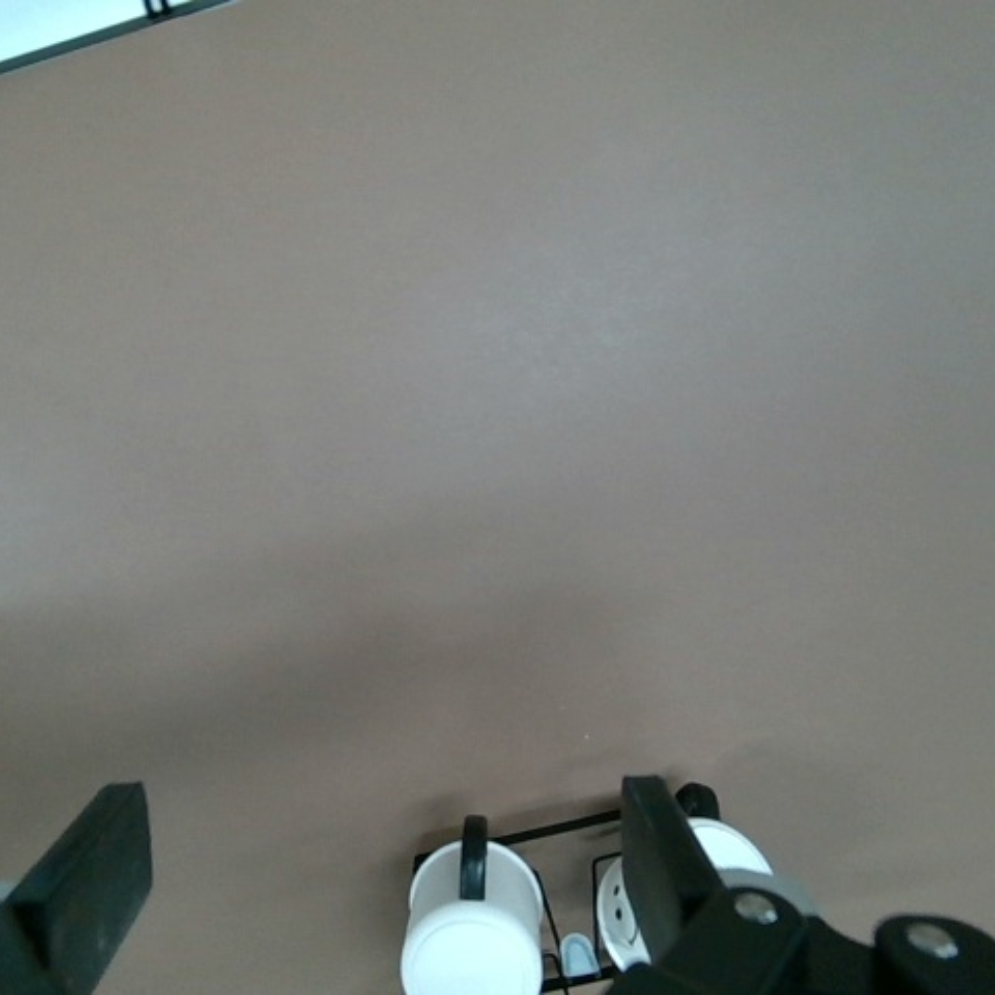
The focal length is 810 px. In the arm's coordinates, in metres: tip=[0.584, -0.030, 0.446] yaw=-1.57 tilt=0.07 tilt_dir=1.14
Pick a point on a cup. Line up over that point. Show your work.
Cup: pixel (473, 896)
Where the gripper would land: (460, 529)
Error right in the image: about 0.010 m
Error up in the image: about -0.218 m
Image right, in the arm's axes = (cos(yaw), sin(yaw)) = (cos(-1.57), sin(-1.57)) = (0.001, -1.000)
Image up, in the arm's axes = (-sin(yaw), cos(yaw)) = (1.000, 0.001)
Move = error right * image right + error up * image up = 0.010 * (0.001, -1.000) + (-0.218) * (1.000, 0.001) = (-0.218, -0.010) m
New position = tip + move = (0.584, -0.030) + (-0.218, -0.010) = (0.366, -0.040) m
Length of the move = sqrt((-0.218)^2 + (-0.010)^2) = 0.218 m
Lined up before the move (within 0.02 m)? 0.218 >= 0.02, so no
